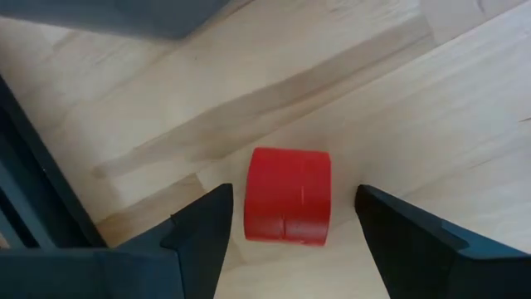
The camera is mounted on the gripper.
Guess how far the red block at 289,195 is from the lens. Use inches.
It's roughly 3.8 in from the lens.
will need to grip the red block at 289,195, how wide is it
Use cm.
Looks like 3.1 cm.
